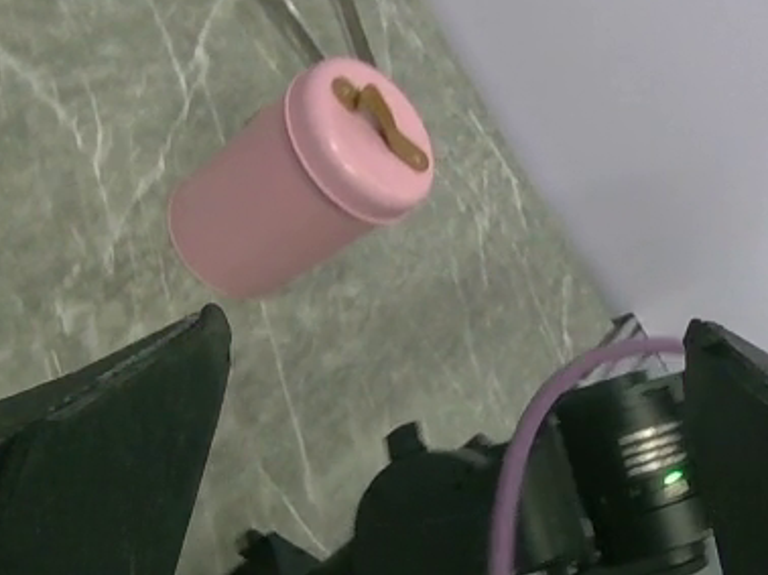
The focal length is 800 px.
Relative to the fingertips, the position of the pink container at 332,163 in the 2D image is higher.
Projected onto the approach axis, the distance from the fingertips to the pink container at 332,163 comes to 24.1 centimeters.
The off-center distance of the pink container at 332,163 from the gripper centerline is 8.5 centimeters to the left.
